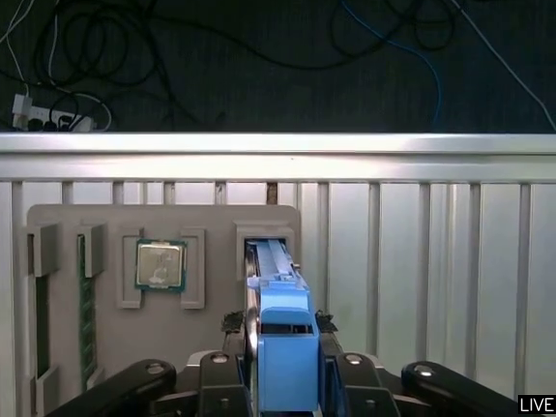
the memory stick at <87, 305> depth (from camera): 0.274m
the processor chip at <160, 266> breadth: 0.035m
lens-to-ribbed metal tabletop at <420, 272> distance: 0.299m
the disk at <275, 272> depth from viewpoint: 0.172m
